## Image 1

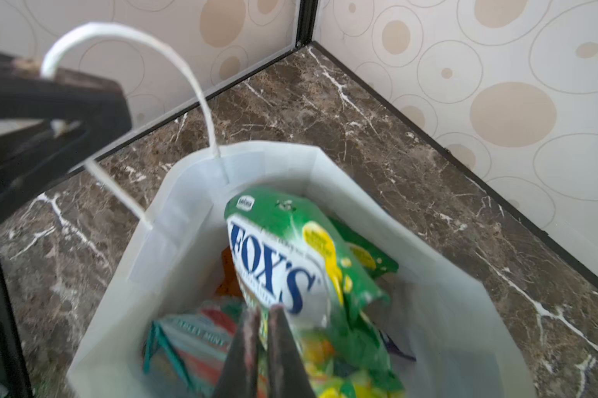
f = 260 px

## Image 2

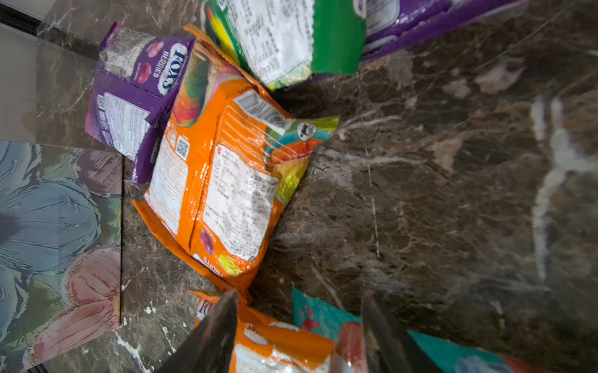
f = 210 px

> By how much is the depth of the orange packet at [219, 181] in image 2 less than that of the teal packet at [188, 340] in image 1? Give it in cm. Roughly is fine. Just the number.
5
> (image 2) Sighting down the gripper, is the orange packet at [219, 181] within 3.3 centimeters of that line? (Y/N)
N
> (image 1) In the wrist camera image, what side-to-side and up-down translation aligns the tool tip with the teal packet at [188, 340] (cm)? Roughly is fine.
left by 5 / down by 9
